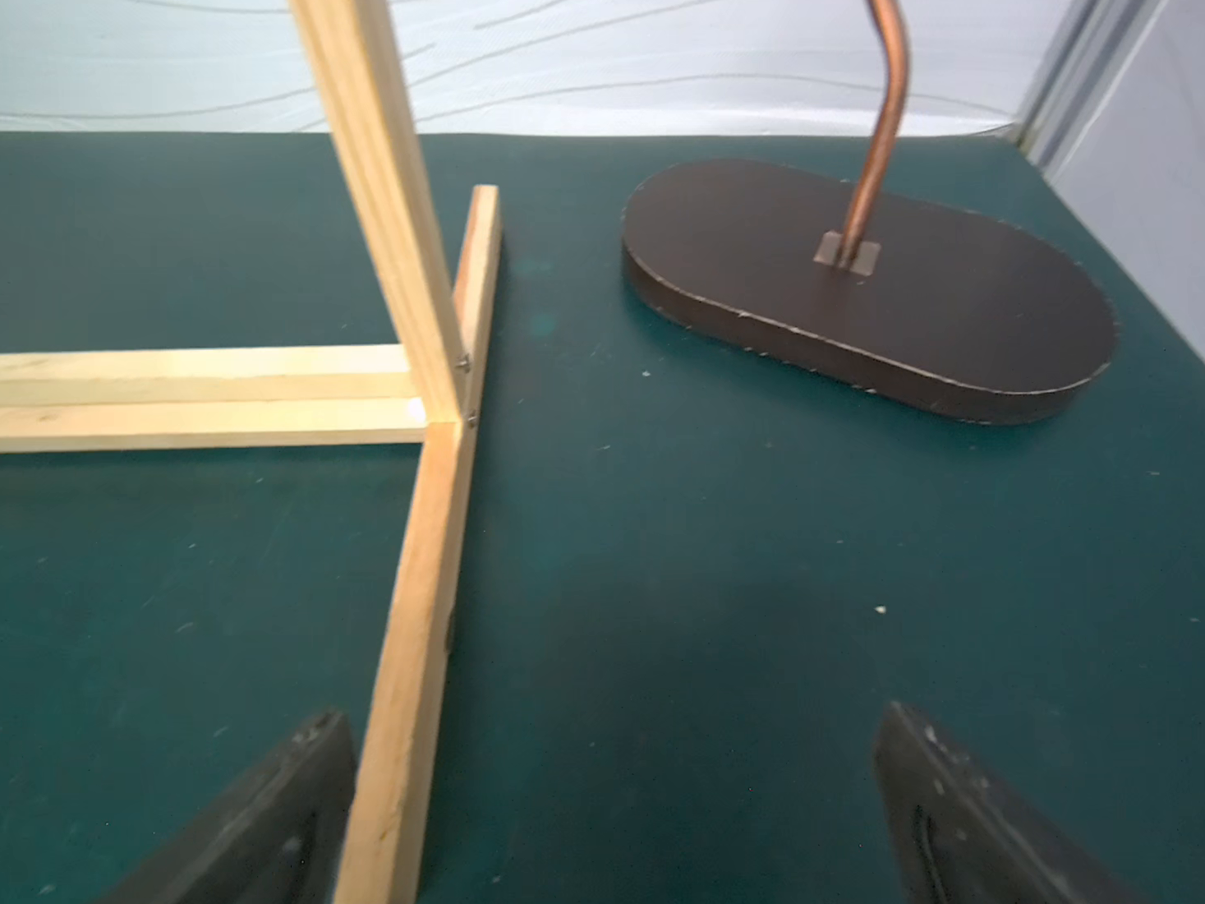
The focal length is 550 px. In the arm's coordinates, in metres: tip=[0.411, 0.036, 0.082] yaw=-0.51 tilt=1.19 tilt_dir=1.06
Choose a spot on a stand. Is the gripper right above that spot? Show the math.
Stand: at (866, 294)
Spot straight below the gripper: (600, 823)
Offset right in the image ≈ 0.118 m
Offset up in the image ≈ 0.188 m
Image right, in the arm's axes = (cos(yaw), sin(yaw)) = (cos(-0.51), sin(-0.51)) = (0.873, -0.488)
Image up, in the arm's axes = (-sin(yaw), cos(yaw)) = (0.488, 0.873)
Move = offset right × image right + offset up × image up = 0.118 × (0.873, -0.488) + 0.188 × (0.488, 0.873) = (0.195, 0.107) m
Goal = tip + move = (0.411, 0.036) + (0.195, 0.107) = (0.606, 0.143) m
Distance to move = √(0.195² + 0.107²) = 0.222 m
Lined up (within 0.02 m)? 0.222 ≥ 0.02, so no
